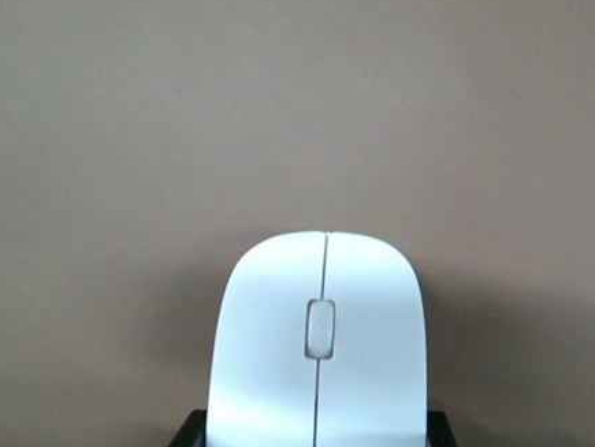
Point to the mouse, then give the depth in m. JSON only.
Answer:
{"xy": [318, 382], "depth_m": 0.136}

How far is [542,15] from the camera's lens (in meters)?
0.166

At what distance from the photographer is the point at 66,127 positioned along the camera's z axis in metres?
0.179

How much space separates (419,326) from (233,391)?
52 millimetres

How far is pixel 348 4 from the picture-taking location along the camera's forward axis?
0.171 meters

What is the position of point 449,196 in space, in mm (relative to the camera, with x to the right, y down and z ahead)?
(50, -9, 170)

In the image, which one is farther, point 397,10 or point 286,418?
point 397,10

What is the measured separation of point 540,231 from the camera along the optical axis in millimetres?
168

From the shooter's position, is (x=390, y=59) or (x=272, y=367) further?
(x=390, y=59)

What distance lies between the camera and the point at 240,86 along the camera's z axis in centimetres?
17.4

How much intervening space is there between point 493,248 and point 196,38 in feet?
0.387

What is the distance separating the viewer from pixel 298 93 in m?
0.173

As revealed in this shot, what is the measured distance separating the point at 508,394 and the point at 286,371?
0.083 m

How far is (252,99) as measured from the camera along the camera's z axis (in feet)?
0.572

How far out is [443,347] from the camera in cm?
17.2

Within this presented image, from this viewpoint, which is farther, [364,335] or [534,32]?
[534,32]

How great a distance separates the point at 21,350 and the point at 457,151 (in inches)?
6.23

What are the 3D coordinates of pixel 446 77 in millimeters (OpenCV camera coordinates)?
(48, -47, 169)
